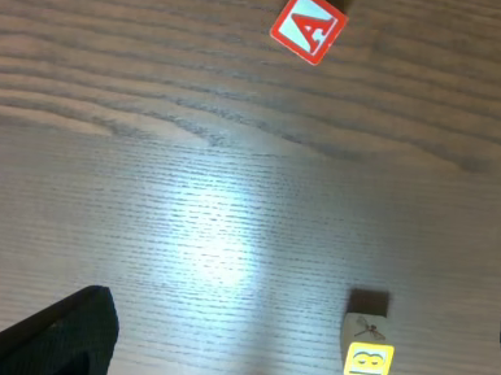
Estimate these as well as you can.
In which direction and by how much should the end effector translate sideways to align with the cube at (367, 345)?
right 41 mm
How far are the gripper fingertips from the red-and-white block at (309, 24)?
approx. 157 mm
Tell me the along-axis distance from the gripper's tips to the cube at (367, 345).
approx. 123 mm
